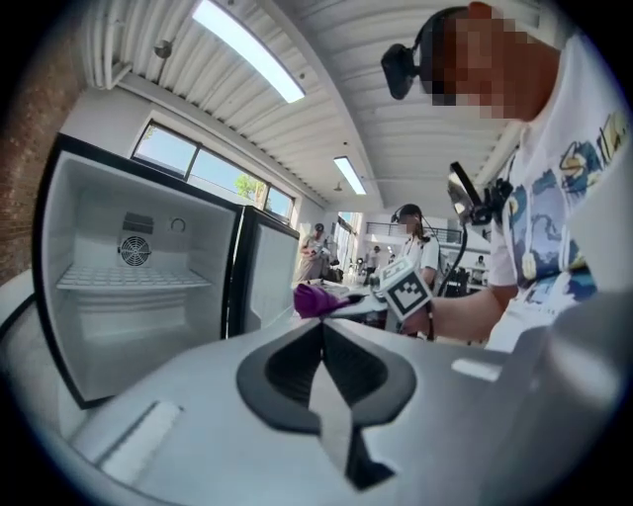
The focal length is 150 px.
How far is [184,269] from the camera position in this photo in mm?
343

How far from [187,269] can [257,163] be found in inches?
110.12

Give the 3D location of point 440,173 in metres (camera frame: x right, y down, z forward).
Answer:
(2.003, -1.235, 1.884)

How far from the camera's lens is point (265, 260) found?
1.228ft

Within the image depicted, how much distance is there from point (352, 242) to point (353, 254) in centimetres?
34.1

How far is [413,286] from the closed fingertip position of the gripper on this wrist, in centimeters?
16.1

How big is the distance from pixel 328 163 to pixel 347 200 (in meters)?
1.637

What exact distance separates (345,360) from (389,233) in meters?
4.283

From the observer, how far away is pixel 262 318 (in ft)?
1.281

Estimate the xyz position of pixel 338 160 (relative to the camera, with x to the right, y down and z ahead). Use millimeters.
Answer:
(277, -1187, 1826)

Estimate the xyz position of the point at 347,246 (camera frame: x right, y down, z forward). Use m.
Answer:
(0.848, -0.062, 4.224)

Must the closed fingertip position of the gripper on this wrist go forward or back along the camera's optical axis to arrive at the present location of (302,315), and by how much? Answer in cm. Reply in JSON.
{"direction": "forward", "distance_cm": 13.6}

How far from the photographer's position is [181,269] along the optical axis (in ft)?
1.091

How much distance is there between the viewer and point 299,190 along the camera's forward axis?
3499 mm

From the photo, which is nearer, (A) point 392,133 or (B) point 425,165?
(A) point 392,133

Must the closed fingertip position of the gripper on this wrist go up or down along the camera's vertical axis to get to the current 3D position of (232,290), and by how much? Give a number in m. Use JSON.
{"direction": "down", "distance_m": 0.041}

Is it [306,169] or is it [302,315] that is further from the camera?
[306,169]

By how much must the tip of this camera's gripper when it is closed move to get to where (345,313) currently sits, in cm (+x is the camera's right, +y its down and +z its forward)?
(3.8, 5.5, 12.5)

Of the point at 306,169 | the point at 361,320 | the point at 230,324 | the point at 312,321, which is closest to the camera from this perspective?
the point at 312,321

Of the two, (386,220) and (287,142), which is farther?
(386,220)

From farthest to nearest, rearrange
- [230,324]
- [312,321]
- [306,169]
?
[306,169] > [230,324] > [312,321]

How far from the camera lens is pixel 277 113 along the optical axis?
146.8 centimetres

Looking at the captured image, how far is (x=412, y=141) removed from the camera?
4.915ft

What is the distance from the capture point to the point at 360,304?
0.243m

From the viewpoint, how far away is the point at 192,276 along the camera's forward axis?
31.2 cm

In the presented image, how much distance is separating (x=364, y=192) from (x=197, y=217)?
2.739m

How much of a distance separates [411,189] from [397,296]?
128.94 inches
